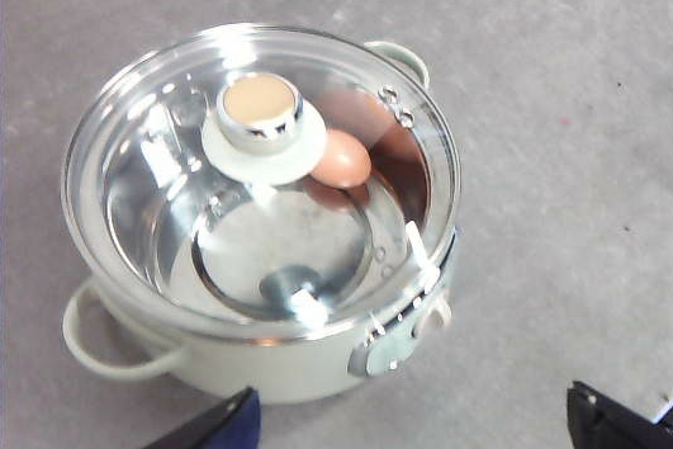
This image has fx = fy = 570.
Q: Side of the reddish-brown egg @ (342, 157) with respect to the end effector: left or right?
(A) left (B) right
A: A
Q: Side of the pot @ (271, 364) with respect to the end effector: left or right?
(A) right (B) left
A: B
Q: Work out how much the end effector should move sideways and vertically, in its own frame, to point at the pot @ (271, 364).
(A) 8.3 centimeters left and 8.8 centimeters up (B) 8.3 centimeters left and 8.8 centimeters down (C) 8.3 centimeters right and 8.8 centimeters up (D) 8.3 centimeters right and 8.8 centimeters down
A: B
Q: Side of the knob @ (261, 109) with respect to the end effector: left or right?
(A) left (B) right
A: A
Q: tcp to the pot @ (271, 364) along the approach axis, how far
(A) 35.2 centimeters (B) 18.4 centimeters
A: B
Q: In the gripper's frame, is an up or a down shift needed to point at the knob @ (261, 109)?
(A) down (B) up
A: B
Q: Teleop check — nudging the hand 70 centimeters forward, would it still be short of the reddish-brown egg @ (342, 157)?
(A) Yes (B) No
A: B
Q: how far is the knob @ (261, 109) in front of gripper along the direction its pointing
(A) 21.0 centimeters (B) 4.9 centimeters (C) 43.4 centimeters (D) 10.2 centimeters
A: A
